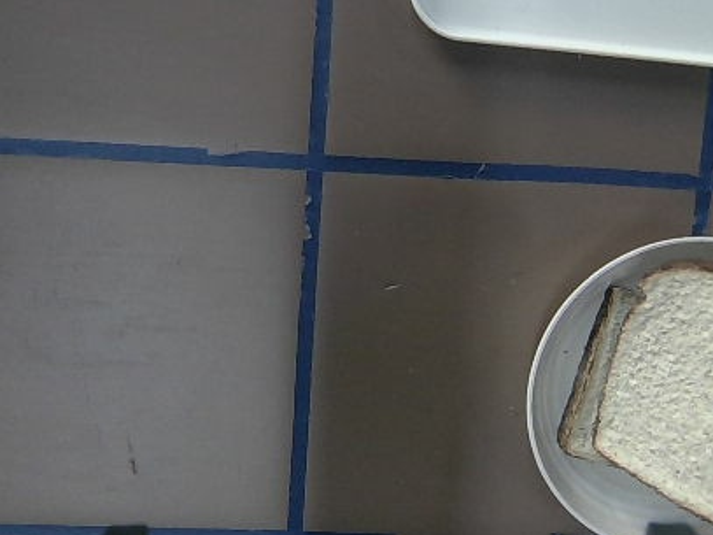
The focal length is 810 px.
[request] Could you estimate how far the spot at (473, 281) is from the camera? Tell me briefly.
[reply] Estimated at 50.3 centimetres.
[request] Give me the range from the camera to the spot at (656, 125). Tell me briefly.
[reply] About 49.9 centimetres.
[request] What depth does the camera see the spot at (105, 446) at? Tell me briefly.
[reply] 49.8 centimetres or so.
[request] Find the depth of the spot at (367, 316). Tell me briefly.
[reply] About 50.1 centimetres.
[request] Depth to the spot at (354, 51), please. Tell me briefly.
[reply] 47.5 centimetres, roughly.
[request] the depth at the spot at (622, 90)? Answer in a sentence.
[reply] I'd estimate 49.4 centimetres.
